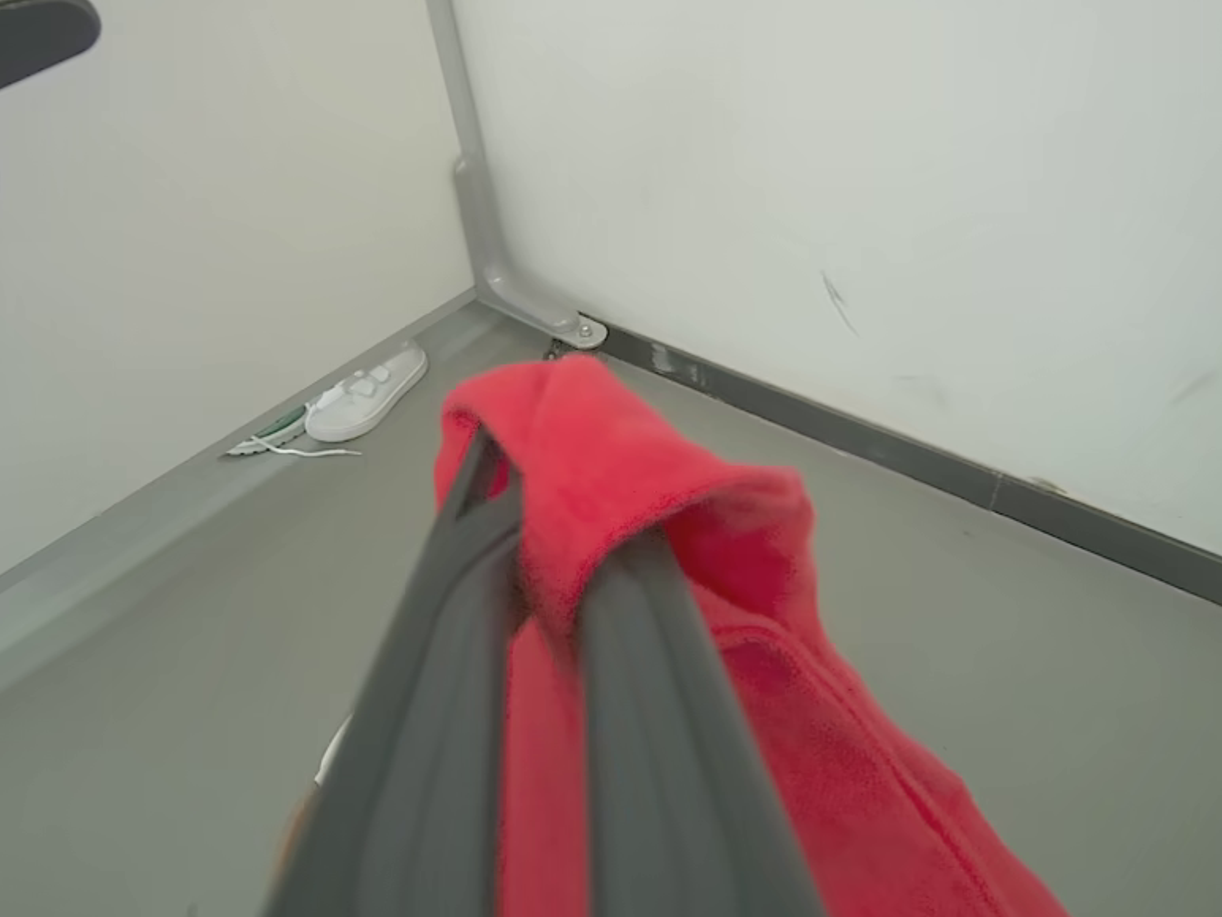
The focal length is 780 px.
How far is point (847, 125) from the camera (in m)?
0.580
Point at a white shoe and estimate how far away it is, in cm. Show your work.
Position in the image: (355, 403)
Opposite edges: (311, 435), (424, 359)
Apparent span = √((424 - 311)² + (435 - 359)²) = 136 px
Physical span ≈ 16.5 cm
Distance from the camera = focal length · physical span / apparent span = 780 · 16.5 / 136 = 94.6 cm
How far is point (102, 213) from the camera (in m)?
0.660
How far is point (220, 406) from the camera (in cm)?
79.7
